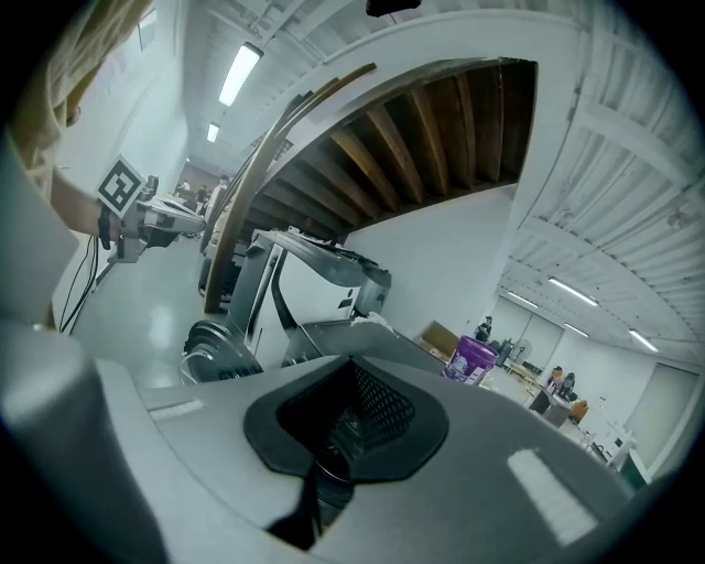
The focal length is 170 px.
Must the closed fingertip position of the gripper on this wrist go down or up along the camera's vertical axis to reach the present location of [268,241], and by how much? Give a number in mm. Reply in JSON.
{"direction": "up", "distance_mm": 232}

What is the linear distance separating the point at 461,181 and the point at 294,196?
165.8cm

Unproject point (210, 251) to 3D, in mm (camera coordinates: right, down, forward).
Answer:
(-1551, -258, 1487)

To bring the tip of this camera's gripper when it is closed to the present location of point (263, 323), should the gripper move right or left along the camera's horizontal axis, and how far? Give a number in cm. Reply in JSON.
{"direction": "left", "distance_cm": 44.8}

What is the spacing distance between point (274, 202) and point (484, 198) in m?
2.17

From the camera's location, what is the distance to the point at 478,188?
51.77 inches

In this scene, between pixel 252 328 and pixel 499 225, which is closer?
pixel 252 328

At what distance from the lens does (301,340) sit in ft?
1.55

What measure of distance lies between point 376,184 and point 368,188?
204 mm

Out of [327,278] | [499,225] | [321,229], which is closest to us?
[327,278]

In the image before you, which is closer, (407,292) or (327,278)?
(327,278)

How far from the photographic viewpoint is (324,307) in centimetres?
77.1

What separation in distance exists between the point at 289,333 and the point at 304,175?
1.29 metres

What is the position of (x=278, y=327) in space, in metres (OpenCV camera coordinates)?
(-0.361, 0.252, 0.743)

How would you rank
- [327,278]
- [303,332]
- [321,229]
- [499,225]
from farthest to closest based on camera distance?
1. [321,229]
2. [499,225]
3. [327,278]
4. [303,332]

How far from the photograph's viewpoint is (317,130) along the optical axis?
0.90 meters

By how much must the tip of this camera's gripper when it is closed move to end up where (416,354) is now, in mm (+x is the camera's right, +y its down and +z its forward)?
(282, 288, 550)

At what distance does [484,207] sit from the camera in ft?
4.39

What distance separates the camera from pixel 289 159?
1040 mm

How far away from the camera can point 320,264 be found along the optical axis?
739mm

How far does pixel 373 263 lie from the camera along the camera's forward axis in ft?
5.18

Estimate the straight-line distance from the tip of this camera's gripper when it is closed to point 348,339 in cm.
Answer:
47.3

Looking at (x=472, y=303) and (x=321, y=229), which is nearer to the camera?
(x=472, y=303)

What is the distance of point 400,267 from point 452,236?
61.9 centimetres

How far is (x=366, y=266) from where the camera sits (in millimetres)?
1396

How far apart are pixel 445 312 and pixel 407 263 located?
2.062ft

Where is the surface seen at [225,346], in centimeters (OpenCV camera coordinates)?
(-43.4, 24.2, 46.0)
